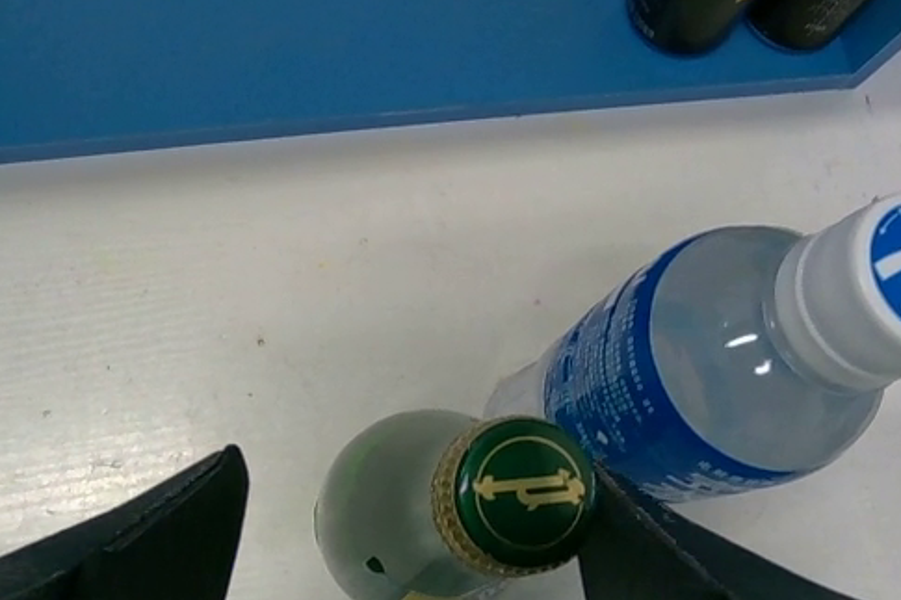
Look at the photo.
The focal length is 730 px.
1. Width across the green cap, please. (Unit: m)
approximately 0.027 metres
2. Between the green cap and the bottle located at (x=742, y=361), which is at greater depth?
the bottle
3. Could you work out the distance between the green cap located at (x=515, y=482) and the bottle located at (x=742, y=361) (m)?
approximately 0.058 metres
